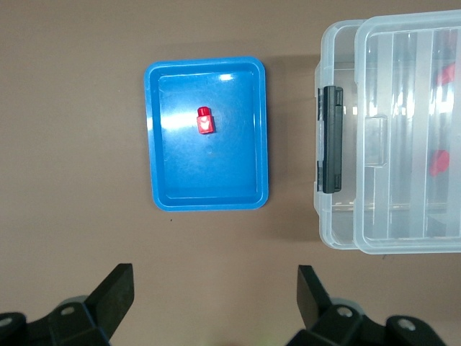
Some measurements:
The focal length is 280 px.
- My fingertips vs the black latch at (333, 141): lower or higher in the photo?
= lower
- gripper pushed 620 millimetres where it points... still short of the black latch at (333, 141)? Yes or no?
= no
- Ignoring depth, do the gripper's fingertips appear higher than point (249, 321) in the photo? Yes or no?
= yes
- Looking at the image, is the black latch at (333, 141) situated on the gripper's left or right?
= right
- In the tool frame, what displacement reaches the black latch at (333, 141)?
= 177 millimetres to the right, 93 millimetres up, 311 millimetres forward
